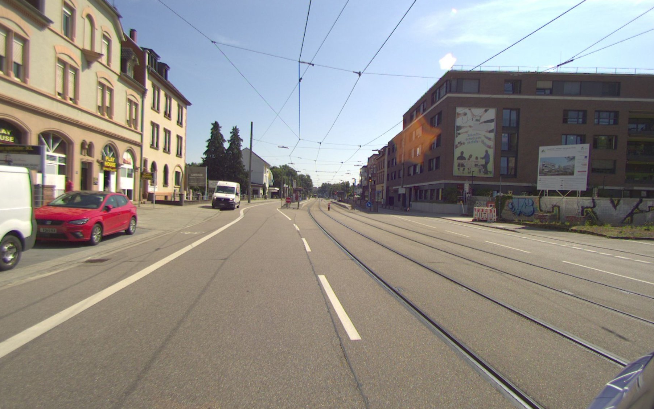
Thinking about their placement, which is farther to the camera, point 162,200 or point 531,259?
point 162,200

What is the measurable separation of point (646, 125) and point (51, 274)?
2286 inches

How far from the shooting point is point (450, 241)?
13.0 metres

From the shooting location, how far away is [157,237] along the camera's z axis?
475 inches

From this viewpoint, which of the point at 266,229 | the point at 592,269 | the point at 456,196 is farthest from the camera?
the point at 456,196

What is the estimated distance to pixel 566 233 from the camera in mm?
19143

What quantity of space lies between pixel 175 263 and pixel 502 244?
10791mm

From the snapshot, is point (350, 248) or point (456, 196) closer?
point (350, 248)

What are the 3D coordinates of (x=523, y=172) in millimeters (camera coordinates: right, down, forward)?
(24406, -3808, 44566)

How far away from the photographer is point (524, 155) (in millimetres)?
44500

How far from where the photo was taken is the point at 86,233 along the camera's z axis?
32.2 feet

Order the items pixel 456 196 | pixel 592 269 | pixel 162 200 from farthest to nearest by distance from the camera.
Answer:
1. pixel 456 196
2. pixel 162 200
3. pixel 592 269

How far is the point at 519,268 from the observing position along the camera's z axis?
26.4 feet

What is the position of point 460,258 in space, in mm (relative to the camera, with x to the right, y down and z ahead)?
(3355, 1324, 9051)

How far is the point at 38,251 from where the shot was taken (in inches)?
336

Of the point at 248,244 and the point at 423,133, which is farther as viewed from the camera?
the point at 423,133

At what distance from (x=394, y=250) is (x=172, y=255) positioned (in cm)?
578

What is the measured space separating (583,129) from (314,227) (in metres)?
43.4

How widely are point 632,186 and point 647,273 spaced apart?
46.0 metres

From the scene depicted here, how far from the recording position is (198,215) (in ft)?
71.6

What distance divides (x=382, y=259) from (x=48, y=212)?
8797 millimetres

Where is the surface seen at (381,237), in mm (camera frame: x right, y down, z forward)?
(2060, 1182, 13528)

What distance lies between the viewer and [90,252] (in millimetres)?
8838
